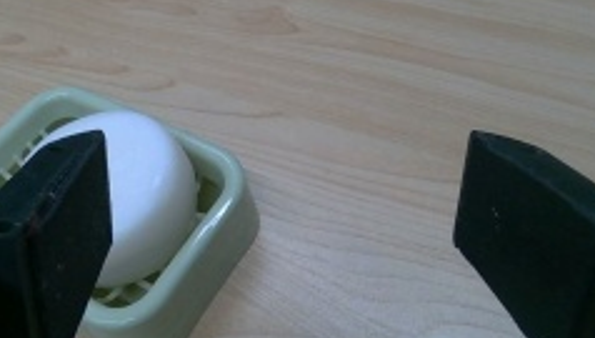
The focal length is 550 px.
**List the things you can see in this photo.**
A smooth, rounded white object in a pale green slatted dish, a light wood-grain surface and two dark gripper fingers are in view.

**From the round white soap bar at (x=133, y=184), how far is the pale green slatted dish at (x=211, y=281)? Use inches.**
2.0

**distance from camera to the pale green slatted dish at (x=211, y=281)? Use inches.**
8.2

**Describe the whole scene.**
A pale green dish with a slatted base sits at the left on a light wood-grain surface, holding a smooth, rounded white object that looks like a bar of soap. Two dark gripper fingers come in from the left and right edges, and the left one partly covers the dish and the white object. The surface between the fingers is otherwise empty.

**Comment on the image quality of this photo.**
The image is slightly soft and low in resolution, but the main shapes are still easy to make out.

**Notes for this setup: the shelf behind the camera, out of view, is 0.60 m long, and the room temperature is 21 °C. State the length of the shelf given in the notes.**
The notes give the shelf's length as 0.60 m.

